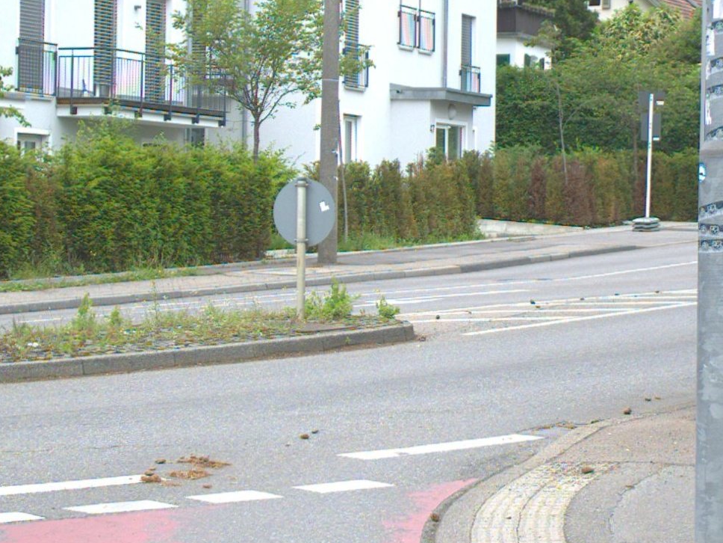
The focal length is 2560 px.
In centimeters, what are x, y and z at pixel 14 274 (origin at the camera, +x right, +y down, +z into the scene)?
(-469, 5, 3458)

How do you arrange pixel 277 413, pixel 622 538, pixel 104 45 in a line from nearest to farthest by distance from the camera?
pixel 622 538 < pixel 277 413 < pixel 104 45

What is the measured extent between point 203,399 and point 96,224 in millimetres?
19363

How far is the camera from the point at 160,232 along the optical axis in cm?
3724

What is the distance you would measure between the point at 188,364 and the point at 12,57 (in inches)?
1111

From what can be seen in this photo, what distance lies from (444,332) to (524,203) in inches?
1329

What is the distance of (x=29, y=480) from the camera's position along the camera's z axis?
12.7m

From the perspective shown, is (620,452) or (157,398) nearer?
(620,452)

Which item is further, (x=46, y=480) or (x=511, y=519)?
(x=46, y=480)

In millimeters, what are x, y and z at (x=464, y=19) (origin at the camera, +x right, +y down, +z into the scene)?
(2667, -6442, 65896)

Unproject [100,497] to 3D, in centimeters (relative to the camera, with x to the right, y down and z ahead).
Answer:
(-124, 107, 1224)

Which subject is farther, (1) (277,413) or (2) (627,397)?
(2) (627,397)

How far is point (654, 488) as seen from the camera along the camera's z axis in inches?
495

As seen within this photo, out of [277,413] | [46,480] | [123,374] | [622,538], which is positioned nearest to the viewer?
[622,538]

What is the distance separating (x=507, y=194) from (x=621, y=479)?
44.7 m

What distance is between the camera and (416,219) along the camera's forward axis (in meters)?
47.3

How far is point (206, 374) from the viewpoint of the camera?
62.2 feet

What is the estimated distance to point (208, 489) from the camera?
12.4m

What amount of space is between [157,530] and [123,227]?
25390 millimetres

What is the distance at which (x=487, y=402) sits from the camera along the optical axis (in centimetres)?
1693

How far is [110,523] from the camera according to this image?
1136cm

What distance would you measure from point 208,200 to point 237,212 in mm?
812

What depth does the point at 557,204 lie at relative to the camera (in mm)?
56976
